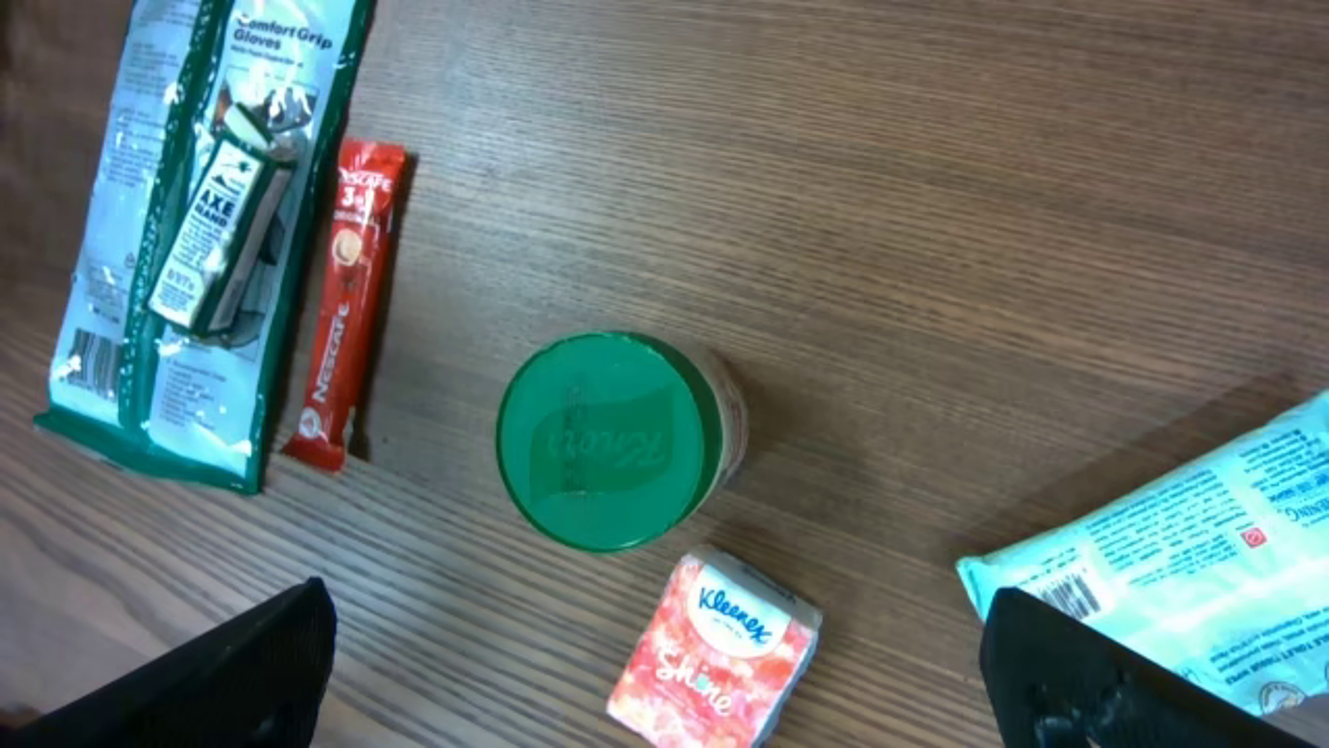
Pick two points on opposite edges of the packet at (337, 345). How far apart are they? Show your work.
True span ≈ 15.1 cm
Opposite edges: (314, 465), (376, 145)
Apparent span = sqrt((376 - 314)^2 + (465 - 145)^2) = 326 px
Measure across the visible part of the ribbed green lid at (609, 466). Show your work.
True span ≈ 6.3 cm
Opposite edges: (609, 333), (609, 549)
Apparent span = 549 - 333 = 216 px
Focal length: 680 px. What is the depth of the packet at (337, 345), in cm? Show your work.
Depth = focal length * true span / apparent span = 680 * 15.1 / 326 = 31.5 cm
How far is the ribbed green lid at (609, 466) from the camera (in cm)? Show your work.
Depth = focal length * true span / apparent span = 680 * 6.3 / 216 = 19.8 cm
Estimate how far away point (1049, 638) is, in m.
0.079
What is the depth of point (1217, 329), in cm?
22.3
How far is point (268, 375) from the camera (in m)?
0.325
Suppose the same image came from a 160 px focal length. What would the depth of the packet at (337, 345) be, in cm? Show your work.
Depth = focal length * true span / apparent span = 160 * 15.1 / 326 = 7.4 cm
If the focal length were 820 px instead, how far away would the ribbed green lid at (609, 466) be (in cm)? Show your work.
Depth = focal length * true span / apparent span = 820 * 6.3 / 216 = 23.9 cm
